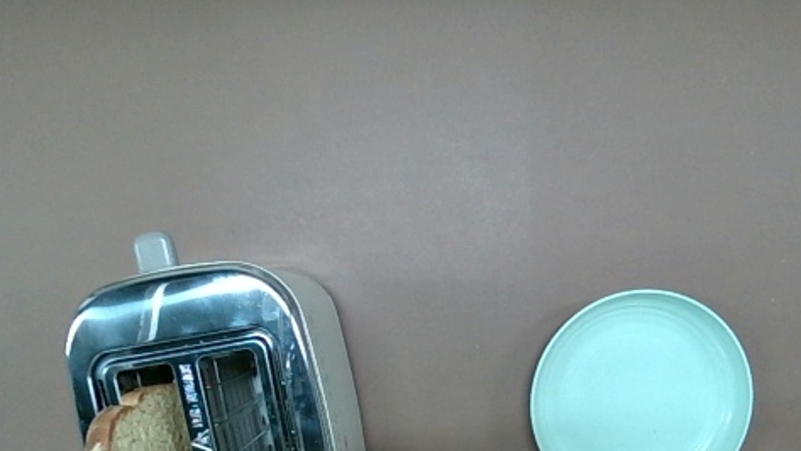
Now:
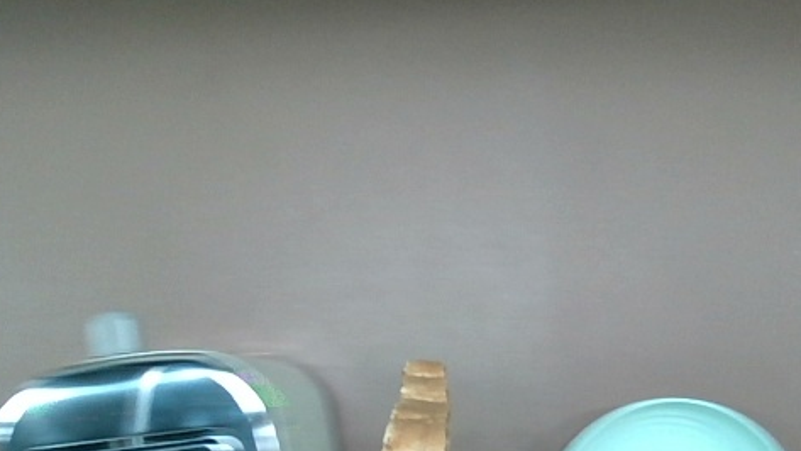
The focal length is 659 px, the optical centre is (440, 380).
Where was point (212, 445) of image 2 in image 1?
[252, 341]
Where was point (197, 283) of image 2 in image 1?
[209, 205]
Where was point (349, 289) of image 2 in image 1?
[349, 203]
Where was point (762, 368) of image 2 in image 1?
[720, 260]
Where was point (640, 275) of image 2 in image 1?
[611, 180]
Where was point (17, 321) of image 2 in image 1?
[45, 247]
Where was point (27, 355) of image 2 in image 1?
[58, 278]
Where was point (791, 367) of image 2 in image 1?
[745, 258]
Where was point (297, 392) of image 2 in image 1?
[315, 297]
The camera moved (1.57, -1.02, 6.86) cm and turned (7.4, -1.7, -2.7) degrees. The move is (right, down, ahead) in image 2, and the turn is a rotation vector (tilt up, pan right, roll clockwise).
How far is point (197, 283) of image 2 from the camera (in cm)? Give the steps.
In image 1: (209, 205)
Lens distortion: small
Corrected for the turn = (209, 205) rotated by (-7.4, 1.7, 2.7) degrees = (243, 285)
Parallax in x = 243 - 197 = 46 px
Pixels from centre = 243 - 440 = -197 px
Depth = (focal length · move right - pixels from centre · move ahead) / parallax = (659 · 1.57 - (-197) · 6.86) / 46 = (1034.63 - (-1351.42)) / 46 = 2386.05 / 46 = 51.9 cm
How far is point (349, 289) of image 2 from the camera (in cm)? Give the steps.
In image 1: (349, 203)
Lens distortion: small
Corrected for the turn = (349, 203) rotated by (-7.4, 1.7, 2.7) degrees = (377, 289)
Parallax in x = 377 - 349 = 28 px
Pixels from centre = 377 - 440 = -63 px
Depth = (focal length · move right - pixels from centre · move ahead) / parallax = (659 · 1.57 - (-63) · 6.86) / 28 = (1034.63 - (-432.18)) / 28 = 1466.81 / 28 = 52.4 cm
